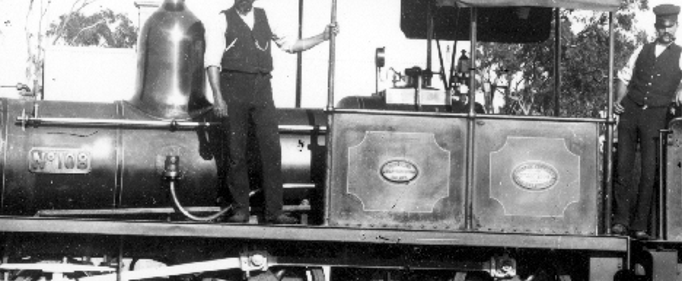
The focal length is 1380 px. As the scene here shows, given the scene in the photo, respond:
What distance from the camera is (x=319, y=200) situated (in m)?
10.1

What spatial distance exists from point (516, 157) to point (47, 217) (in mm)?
3365

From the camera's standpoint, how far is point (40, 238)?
9824mm

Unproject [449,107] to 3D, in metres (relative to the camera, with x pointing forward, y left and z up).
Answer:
(10.12, -0.80, 0.25)

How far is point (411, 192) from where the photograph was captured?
31.5ft

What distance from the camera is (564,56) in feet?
63.5

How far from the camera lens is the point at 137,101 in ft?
33.5

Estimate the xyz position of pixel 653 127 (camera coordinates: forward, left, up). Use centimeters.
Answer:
(979, -224, 9)

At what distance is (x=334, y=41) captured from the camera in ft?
31.1

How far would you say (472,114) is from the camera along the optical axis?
960 centimetres

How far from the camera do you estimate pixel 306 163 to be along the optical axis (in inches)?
398

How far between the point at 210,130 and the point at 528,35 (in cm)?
271

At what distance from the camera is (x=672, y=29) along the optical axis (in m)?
9.92

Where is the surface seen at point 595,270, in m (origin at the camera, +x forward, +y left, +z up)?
(9.80, -1.82, -0.93)

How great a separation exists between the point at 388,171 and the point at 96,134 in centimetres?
214

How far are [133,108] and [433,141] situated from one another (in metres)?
2.24

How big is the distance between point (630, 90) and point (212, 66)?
9.87 feet

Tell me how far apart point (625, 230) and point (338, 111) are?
234 cm
